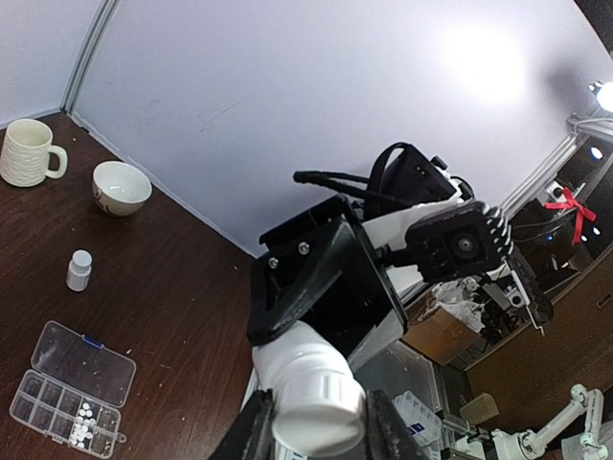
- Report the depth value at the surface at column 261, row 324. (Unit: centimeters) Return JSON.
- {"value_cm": 12.8}
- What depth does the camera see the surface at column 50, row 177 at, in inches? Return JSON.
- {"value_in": 18.1}
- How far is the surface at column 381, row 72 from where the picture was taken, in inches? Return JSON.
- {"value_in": 22.6}
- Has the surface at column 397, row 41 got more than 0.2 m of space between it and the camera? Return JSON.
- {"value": true}
